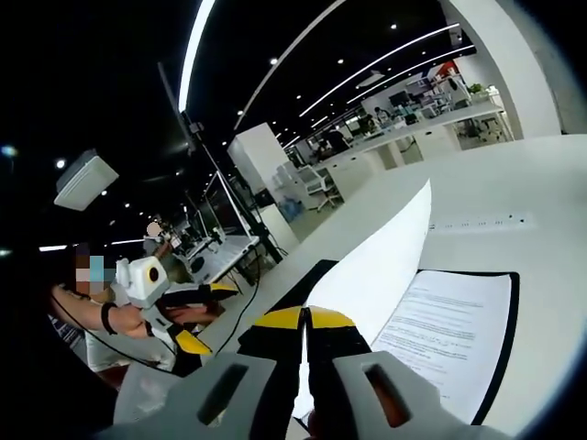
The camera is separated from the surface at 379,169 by 8 feet.
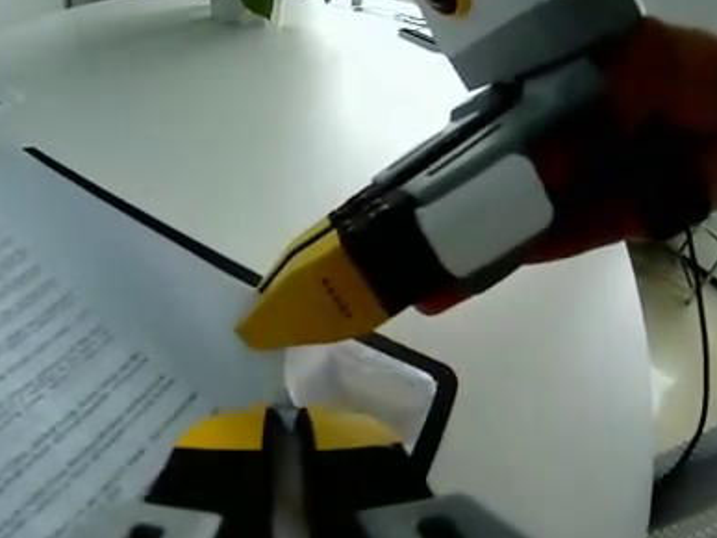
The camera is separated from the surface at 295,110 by 1 foot.
